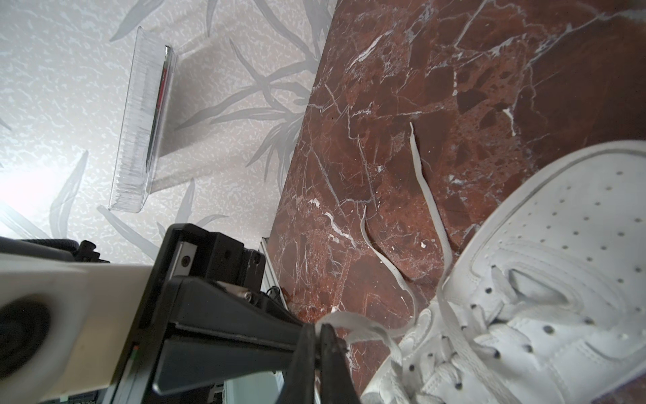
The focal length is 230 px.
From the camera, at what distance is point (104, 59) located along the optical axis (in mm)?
500

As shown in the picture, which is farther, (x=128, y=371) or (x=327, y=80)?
(x=327, y=80)

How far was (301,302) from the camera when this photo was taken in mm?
471

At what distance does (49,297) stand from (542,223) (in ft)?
0.72

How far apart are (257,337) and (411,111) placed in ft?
0.99

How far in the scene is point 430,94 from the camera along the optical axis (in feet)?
0.91

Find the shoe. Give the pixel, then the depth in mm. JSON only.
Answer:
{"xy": [559, 279], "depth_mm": 109}

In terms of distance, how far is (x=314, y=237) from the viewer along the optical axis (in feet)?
1.53

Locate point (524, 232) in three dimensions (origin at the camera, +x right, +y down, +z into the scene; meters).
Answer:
(0.123, 0.016, 0.133)

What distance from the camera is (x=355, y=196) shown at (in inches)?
14.68

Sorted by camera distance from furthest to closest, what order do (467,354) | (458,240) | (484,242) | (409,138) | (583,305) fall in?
(409,138) > (458,240) > (484,242) > (467,354) > (583,305)

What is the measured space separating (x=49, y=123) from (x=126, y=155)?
0.20 m

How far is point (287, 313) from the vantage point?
0.14 meters

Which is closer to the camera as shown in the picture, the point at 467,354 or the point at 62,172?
the point at 467,354

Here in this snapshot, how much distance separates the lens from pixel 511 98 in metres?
0.20

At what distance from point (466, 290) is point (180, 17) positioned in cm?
71.6

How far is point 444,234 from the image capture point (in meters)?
0.23

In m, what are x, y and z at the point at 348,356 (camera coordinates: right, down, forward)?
(0.048, 0.203, 0.323)
